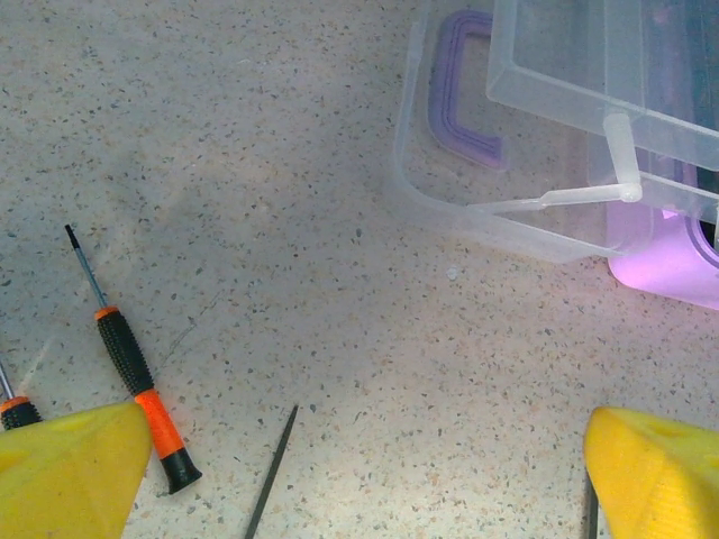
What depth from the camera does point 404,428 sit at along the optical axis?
0.24 meters

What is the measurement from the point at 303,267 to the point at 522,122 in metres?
0.20

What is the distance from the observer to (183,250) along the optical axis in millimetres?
241

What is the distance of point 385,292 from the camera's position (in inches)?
10.27

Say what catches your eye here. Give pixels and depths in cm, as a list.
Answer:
- orange-black screwdriver (135, 371): 20.8 cm
- lid (539, 146): 31.9 cm
- thin dark shaft (273, 472): 21.8 cm
- purple handle (466, 90): 31.8 cm

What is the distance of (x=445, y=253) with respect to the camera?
278 millimetres

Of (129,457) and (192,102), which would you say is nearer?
(129,457)

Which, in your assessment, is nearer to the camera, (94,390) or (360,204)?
(94,390)

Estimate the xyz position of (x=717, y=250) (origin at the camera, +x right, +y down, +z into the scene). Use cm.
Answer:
(19.5, -1.0, 23.6)

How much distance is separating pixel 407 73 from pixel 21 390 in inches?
11.65

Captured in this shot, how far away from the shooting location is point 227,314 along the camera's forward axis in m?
0.24

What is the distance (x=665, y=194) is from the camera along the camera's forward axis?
0.21m

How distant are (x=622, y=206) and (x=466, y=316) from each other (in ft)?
0.42

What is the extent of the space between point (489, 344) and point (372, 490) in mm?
108

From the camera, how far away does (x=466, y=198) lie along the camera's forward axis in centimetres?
29.3

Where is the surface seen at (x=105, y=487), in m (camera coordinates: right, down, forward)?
(-0.047, 0.040, 0.080)

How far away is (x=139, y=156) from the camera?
250mm

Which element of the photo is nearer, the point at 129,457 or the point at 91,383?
the point at 129,457
